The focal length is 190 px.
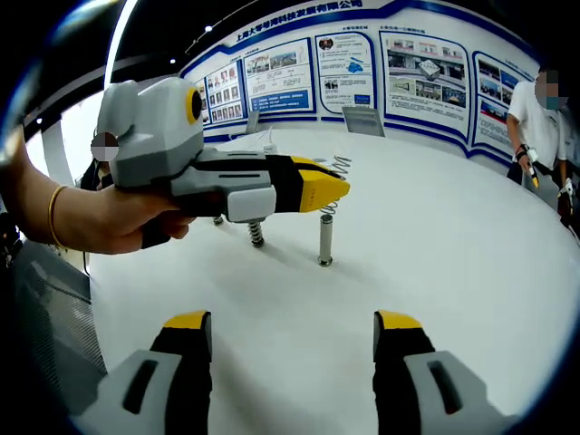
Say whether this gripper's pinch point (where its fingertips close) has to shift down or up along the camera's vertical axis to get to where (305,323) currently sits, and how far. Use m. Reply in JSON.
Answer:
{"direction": "down", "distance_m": 0.023}

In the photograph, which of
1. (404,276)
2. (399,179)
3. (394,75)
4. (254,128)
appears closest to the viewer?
(404,276)

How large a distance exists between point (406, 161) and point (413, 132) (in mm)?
1574

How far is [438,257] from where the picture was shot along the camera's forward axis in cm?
18.5

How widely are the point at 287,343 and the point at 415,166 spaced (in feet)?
1.848

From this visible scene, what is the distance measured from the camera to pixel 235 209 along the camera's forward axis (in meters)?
0.107

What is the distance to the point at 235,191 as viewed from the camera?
10.4 cm

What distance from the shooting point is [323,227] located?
0.567 feet

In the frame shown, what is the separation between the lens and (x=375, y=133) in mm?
1360

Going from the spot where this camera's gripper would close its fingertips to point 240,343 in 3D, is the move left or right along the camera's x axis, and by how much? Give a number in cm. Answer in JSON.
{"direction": "left", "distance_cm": 4.8}

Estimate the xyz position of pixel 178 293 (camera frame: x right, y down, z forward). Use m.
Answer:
(-0.128, 0.077, 0.176)

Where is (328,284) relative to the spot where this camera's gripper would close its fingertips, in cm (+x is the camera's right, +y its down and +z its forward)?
(3.1, -0.3, 5.5)

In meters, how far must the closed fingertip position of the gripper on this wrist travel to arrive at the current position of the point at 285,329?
0.034

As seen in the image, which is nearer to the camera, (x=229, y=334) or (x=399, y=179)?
(x=229, y=334)

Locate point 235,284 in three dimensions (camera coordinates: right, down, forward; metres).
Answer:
(-0.061, 0.063, 0.188)

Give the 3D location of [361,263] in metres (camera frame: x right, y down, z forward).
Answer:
(0.075, 0.043, 0.198)

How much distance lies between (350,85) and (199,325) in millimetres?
2319

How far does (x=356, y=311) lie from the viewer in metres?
0.151

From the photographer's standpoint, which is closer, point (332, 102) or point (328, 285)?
point (328, 285)

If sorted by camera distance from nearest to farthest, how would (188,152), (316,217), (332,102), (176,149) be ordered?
(176,149) < (188,152) < (316,217) < (332,102)

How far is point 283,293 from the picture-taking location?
17.6 centimetres

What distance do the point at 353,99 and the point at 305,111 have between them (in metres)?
0.664

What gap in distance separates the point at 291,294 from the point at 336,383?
0.095 m

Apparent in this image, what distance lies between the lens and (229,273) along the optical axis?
0.656 feet

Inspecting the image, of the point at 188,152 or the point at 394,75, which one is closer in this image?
the point at 188,152

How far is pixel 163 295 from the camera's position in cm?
17.2

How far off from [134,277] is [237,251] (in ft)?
0.537
